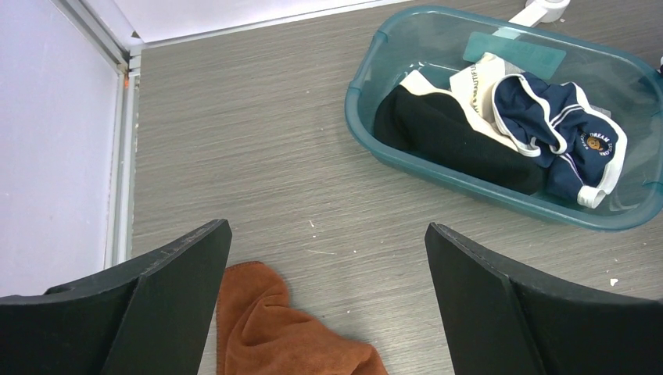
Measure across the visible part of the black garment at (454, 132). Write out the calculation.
True span ≈ 20.1 cm
Endpoints: (379, 106), (532, 160)
Span in the image = sqrt((532 - 379)^2 + (160 - 106)^2) = 162 px
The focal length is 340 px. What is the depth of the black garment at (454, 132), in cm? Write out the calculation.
Distance = focal length * true span / span in the image = 340 * 20.1 / 162 = 42.2 cm
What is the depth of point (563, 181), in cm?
41.4
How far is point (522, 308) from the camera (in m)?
0.074
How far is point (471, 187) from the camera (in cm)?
36.7
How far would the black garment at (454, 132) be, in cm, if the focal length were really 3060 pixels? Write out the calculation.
Distance = focal length * true span / span in the image = 3060 * 20.1 / 162 = 379.7 cm
